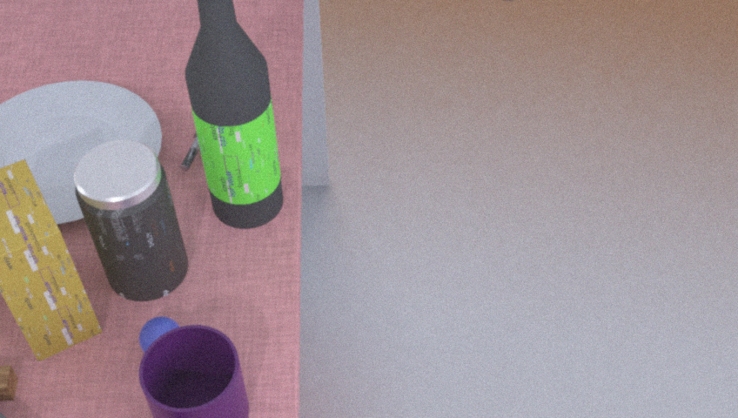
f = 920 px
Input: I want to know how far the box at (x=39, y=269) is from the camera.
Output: 0.780 m
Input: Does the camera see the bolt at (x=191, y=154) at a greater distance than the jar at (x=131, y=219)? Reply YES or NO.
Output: YES
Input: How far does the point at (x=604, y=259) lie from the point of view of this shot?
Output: 1.872 m
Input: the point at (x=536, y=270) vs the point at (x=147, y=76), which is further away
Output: The point at (x=536, y=270)
